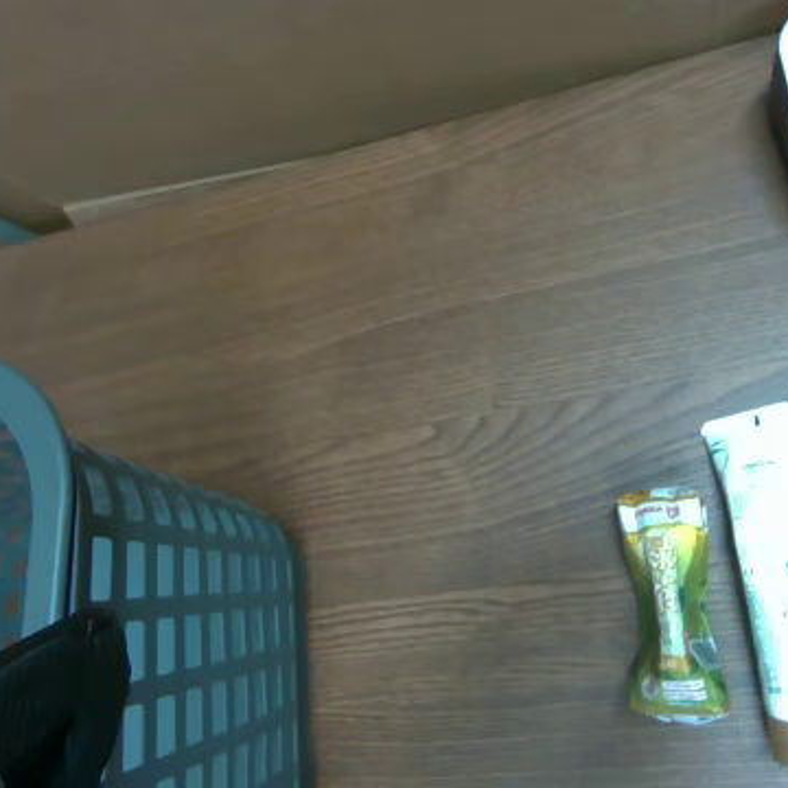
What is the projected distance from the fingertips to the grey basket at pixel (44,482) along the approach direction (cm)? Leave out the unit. 16
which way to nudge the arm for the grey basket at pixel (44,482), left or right left
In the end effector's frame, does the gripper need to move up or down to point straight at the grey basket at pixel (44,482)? down
